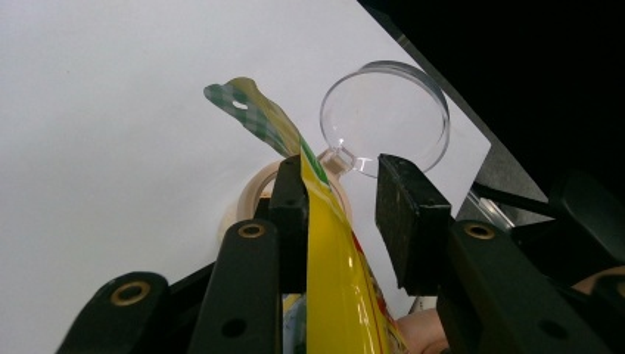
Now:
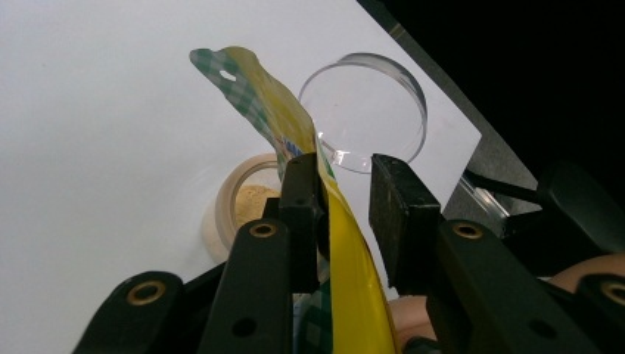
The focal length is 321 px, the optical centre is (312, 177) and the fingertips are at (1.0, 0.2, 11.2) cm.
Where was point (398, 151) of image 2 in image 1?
[419, 157]
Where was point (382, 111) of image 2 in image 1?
[404, 117]
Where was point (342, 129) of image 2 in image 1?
[364, 136]
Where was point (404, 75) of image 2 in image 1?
[426, 81]
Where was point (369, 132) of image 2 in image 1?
[391, 138]
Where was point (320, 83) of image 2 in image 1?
[342, 92]
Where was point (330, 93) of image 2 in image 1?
[352, 101]
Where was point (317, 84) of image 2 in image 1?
[339, 93]
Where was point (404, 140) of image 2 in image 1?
[426, 146]
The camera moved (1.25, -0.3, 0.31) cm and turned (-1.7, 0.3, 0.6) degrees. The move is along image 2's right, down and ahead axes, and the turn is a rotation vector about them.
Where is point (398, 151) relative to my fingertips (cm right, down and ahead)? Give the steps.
In image 1: (419, 157)
Lens distortion: small
With the camera's turn undone = (419, 157) rotated by (1.7, -0.3, -0.6) degrees = (417, 146)
Disparity in x = 417 − 398 = 19 px
Pixels from centre = 417 − 312 = 105 px
Depth = (focal length × move right − pixels from centre × move ahead) / disparity = (321 × 1.25 − 105 × 0.31) / 19 = (401.25 − 32.55) / 19 = 368.7 / 19 = 19.4 cm
Right of the camera = (x − centre x) × depth / focal length = (398 − 312) × 19.4 / 321 = 5.2 cm
Down from the camera = (y − centre y) × depth / focal length = (151 − 177) × 19.4 / 321 = -1.6 cm
From the fingertips = (right, down, depth) − fingertips = (5.2, -1.6, 19.4) − (1.0, 0.2, 11.2) = (4.2, -1.8, 8.2) cm
Between the fingers? no
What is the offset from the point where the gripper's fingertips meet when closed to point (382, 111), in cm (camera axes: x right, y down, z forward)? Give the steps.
In image 1: (404, 117)
Lens distortion: small
With the camera's turn undone = (404, 117) rotated by (1.7, -0.3, -0.6) degrees = (402, 106)
Disparity in x = 402 − 382 = 20 px
Pixels from centre = 402 − 312 = 90 px
Depth = (focal length × move right − pixels from centre × move ahead) / disparity = (321 × 1.25 − 90 × 0.31) / 20 = (401.25 − 27.9) / 20 = 373.35 / 20 = 18.7 cm
Right of the camera = (x − centre x) × depth / focal length = (382 − 312) × 18.7 / 321 = 4.1 cm
Down from the camera = (y − centre y) × depth / focal length = (111 − 177) × 18.7 / 321 = -3.8 cm
From the fingertips = (right, down, depth) − fingertips = (4.1, -3.8, 18.7) − (1.0, 0.2, 11.2) = (3.1, -4.0, 7.5) cm
Between the fingers? no
